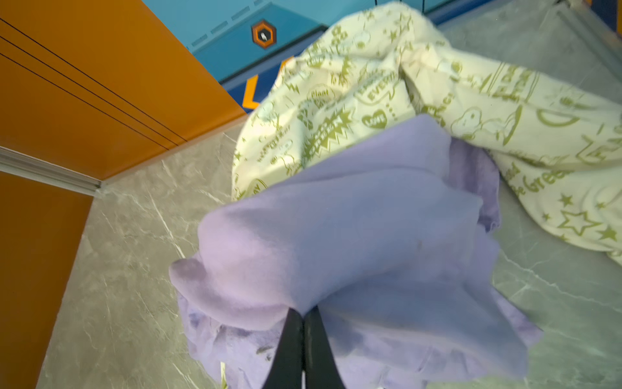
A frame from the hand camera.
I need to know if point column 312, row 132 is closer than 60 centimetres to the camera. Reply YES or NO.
YES
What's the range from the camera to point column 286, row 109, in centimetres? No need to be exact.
33 centimetres
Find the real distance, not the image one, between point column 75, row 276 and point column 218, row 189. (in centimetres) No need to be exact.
49 centimetres
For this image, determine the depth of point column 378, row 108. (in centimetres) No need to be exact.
25 centimetres
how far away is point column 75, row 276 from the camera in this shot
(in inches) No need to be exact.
23 inches
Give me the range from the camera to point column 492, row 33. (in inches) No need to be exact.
13 inches
